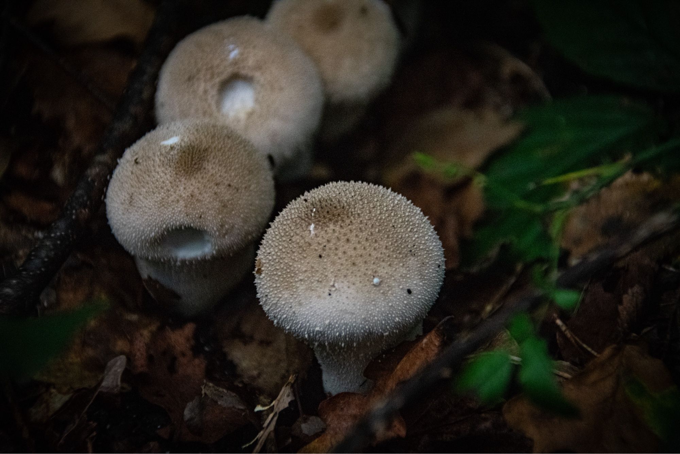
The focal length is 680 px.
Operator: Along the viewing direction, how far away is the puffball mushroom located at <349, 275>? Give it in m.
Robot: About 0.150 m.
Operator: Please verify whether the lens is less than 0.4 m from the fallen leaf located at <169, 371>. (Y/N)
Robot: Y.
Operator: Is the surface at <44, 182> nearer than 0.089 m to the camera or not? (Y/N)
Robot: N.
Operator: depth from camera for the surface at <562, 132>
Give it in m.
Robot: About 0.142 m.
